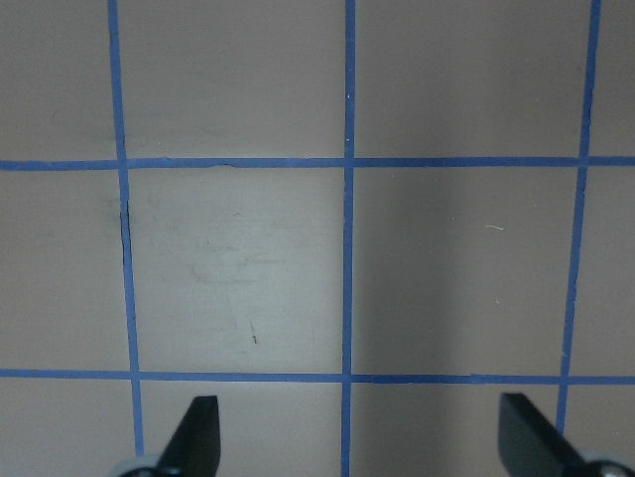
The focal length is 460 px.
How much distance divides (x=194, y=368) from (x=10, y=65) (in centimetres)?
37.6

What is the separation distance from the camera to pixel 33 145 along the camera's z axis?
48.7 centimetres

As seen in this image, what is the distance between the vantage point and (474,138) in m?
0.47

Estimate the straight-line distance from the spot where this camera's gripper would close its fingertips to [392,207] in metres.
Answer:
0.34

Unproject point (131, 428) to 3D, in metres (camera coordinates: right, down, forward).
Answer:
(-0.221, 0.222, 0.532)

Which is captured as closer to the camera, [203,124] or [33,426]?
[203,124]

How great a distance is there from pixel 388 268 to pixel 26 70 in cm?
43.3

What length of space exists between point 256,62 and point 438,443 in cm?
46.2

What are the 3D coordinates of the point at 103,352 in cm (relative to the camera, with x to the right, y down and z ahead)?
(-24.7, 13.0, 51.9)

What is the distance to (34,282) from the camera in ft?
1.67

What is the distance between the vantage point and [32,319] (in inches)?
20.31

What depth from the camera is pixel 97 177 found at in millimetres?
490

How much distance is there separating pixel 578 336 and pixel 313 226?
31.4cm

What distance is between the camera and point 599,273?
0.49 m

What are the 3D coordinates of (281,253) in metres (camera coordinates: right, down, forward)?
(-0.044, 0.018, 0.497)

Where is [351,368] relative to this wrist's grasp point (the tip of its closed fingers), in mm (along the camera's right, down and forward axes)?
(22, 87, 353)

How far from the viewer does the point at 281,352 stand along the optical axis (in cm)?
51.3

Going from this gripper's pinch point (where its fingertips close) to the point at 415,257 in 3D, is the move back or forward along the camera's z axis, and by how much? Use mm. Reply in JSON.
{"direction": "forward", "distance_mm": 332}

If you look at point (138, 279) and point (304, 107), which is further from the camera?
point (138, 279)

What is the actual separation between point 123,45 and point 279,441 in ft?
1.52

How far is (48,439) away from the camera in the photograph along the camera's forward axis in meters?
0.54

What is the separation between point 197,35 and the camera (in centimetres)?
46.5

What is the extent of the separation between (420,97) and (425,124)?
27 mm

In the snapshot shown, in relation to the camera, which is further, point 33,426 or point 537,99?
point 33,426

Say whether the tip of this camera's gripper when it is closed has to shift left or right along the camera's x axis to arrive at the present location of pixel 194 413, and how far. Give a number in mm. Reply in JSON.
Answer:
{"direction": "left", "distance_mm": 48}
